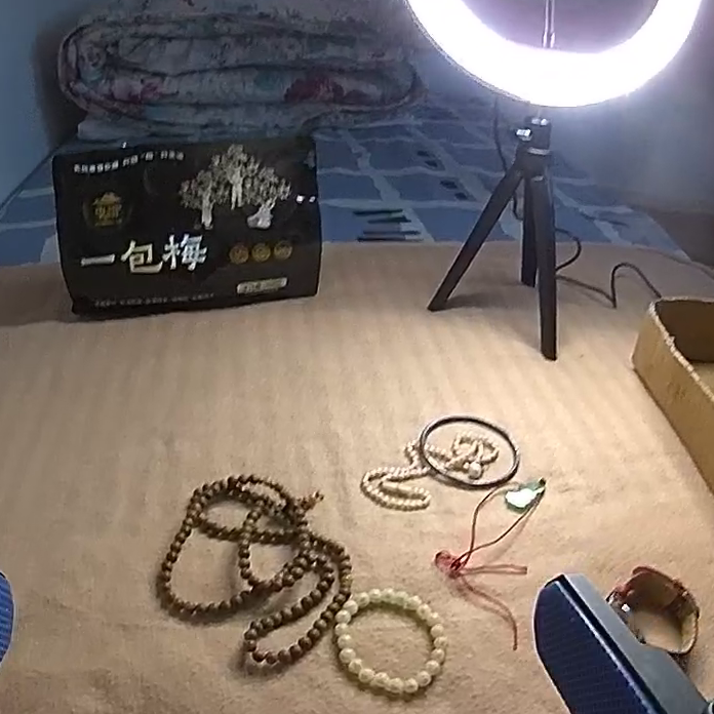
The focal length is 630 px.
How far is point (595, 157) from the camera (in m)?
1.67
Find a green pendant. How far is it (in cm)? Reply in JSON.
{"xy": [480, 542], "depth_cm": 35.4}
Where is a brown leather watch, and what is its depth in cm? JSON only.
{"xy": [661, 612], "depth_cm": 29.8}
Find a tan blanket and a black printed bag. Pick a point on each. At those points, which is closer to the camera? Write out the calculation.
Tan blanket: pixel (80, 444), depth ~ 43.1 cm
Black printed bag: pixel (187, 225), depth ~ 54.1 cm
Compare the depths: 43.1 < 54.1
Closer: tan blanket
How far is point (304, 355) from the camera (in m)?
0.52
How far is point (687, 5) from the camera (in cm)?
35.1
